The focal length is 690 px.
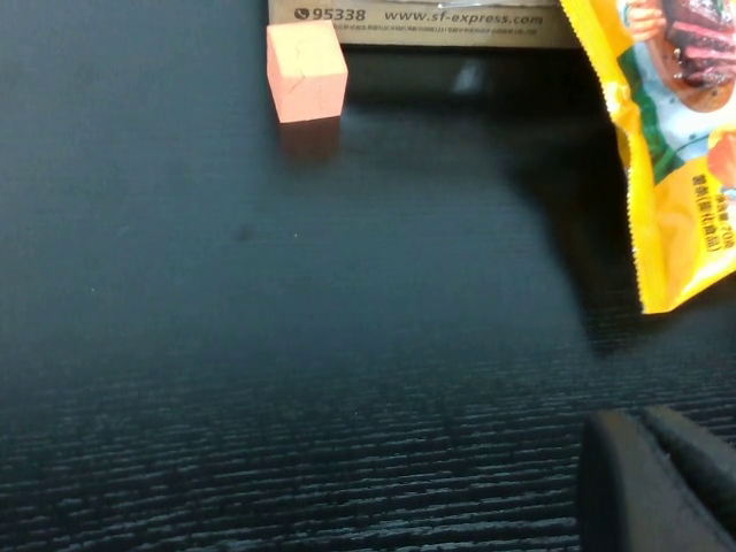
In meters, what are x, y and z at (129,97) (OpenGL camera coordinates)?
(-0.127, 0.102, -0.380)

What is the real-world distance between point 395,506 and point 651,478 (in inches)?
8.86

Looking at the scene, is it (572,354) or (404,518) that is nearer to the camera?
(404,518)

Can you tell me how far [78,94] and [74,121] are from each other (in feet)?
0.059

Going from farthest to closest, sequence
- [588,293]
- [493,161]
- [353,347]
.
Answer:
1. [493,161]
2. [588,293]
3. [353,347]

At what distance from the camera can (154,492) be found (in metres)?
0.291

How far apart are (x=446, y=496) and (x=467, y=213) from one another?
0.488ft

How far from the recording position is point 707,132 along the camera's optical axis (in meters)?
0.333

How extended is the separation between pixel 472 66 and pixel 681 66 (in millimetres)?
123

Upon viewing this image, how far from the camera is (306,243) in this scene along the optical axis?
352 millimetres

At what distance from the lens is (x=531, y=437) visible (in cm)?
32.1

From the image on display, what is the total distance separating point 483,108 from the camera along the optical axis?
40.7 cm

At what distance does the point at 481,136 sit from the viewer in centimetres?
39.7

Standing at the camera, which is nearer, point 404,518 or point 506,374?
point 404,518

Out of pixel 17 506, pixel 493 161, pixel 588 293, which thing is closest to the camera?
pixel 17 506

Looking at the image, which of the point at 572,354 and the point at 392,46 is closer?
the point at 572,354

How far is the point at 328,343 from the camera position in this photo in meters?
0.329

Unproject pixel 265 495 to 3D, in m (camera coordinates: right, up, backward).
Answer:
(-0.042, -0.089, -0.296)

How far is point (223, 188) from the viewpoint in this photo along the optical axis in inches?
14.22

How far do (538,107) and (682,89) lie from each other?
0.089 metres

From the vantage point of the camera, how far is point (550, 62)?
42.9 cm

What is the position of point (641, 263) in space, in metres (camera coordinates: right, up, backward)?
(0.138, 0.011, -0.347)

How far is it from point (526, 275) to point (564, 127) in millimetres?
105
